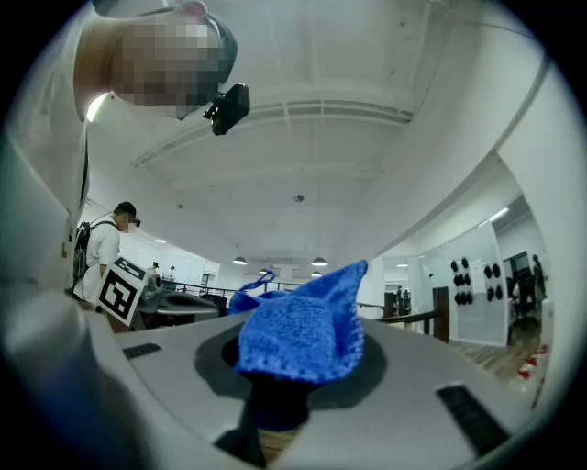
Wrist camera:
### Report the depth value at the surface at column 180, row 217. Measure in centimeters. Answer in a sentence.
It's roughly 330 cm from the lens.

### I'd like the distance from the camera to the surface at column 280, row 258. Measure in centimeters. Tell me briefly.
Depth: 679 cm.

### hey which is further back, the surface at column 304, row 219 or the surface at column 240, row 201
Answer in a sentence.
The surface at column 304, row 219 is more distant.

